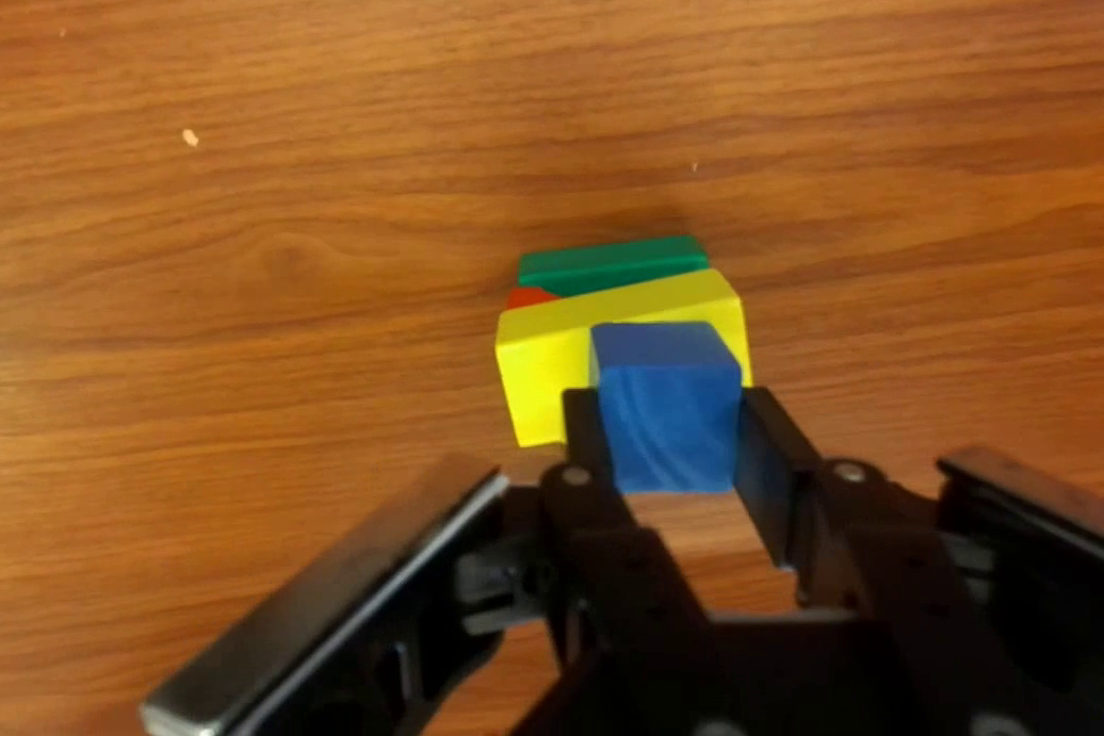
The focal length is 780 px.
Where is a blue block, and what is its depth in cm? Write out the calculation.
Pixel: (672, 428)
Edge pixels: (599, 407), (739, 407)
Size in pixels = 739 − 599 = 140 px
Real size ≈ 2.8 cm
Depth = focal length × real size / size in pixels = 780 × 2.8 / 140 = 15.6 cm
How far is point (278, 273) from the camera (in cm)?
27.2
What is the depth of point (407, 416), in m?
0.290
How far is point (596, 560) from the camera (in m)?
0.098
